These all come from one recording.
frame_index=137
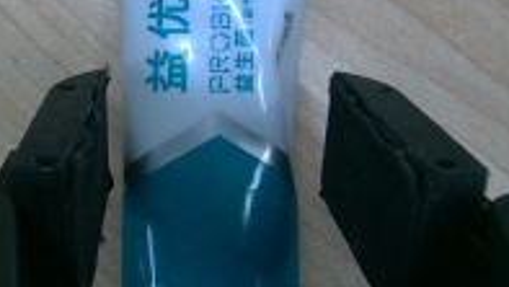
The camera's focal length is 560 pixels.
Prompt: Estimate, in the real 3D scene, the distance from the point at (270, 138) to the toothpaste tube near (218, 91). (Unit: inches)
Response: 0.5

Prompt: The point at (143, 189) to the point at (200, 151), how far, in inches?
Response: 0.5

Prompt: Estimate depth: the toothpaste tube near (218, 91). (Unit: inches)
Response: 4.1

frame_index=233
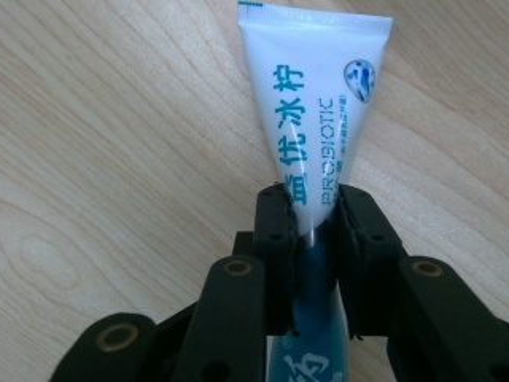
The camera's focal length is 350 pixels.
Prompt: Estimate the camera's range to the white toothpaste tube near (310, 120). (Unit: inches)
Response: 3.4

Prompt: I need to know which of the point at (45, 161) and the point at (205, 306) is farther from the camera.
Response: point at (45, 161)

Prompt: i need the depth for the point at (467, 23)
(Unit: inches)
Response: 4.4

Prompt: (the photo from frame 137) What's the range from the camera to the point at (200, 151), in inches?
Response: 4.1

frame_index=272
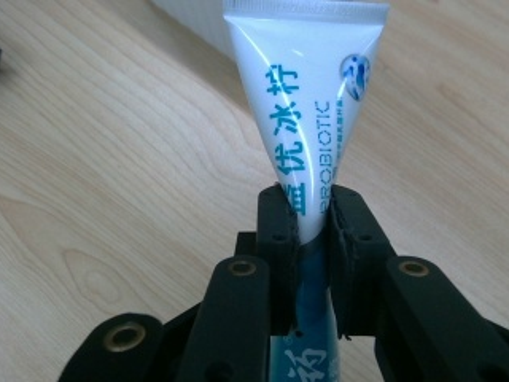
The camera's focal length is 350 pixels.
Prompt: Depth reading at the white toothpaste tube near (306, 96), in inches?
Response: 3.3

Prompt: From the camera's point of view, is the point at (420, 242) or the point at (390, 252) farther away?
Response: point at (420, 242)

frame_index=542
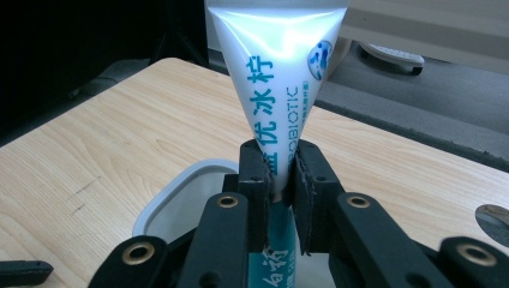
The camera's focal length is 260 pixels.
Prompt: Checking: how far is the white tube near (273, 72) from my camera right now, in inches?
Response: 3.0

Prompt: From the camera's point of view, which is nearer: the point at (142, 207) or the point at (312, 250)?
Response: point at (312, 250)

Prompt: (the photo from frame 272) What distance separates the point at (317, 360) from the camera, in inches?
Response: 3.7

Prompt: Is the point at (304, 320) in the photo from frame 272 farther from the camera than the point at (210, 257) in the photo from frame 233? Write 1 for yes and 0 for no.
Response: 0

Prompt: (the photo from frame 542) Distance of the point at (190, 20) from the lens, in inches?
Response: 54.0

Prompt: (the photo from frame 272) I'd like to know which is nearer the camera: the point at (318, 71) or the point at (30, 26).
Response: point at (318, 71)

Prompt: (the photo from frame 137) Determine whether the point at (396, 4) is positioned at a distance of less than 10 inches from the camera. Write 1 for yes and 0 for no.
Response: 1

